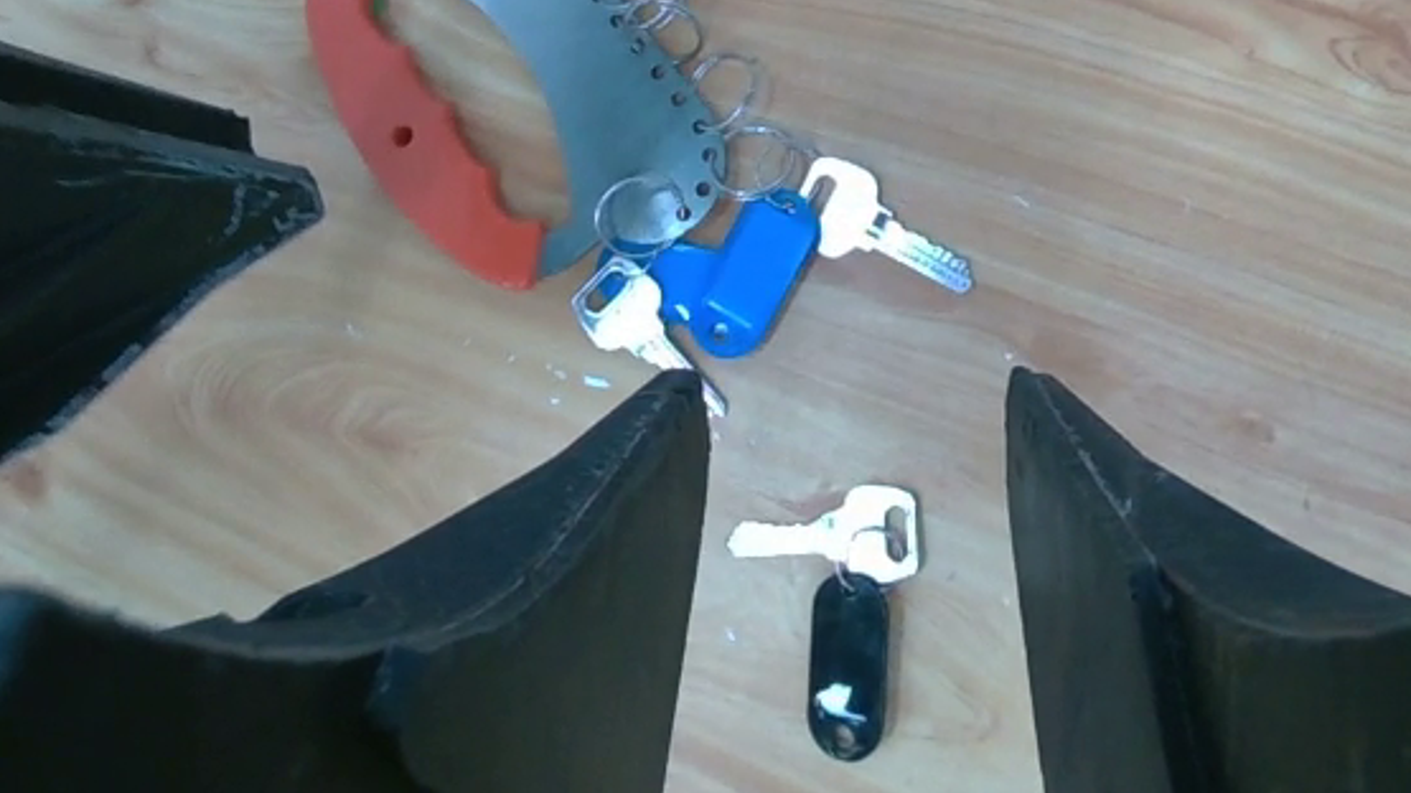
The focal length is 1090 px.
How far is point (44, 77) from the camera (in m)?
0.211
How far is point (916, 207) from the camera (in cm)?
29.1
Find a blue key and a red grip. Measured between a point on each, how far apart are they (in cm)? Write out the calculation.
Blue key: at (728, 283), depth ≈ 29.1 cm
Red grip: at (428, 169), depth ≈ 31.5 cm
Offset across the image ≈ 9.6 cm
Depth offset = 31.5 - 29.1 = 2.4 cm
Straight-line distance = √(offset across the image² + depth offset²) = √(9.6² + 2.4²) = 9.9 cm
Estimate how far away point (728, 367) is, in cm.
29.9
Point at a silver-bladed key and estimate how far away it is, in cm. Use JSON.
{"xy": [863, 224], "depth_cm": 29.3}
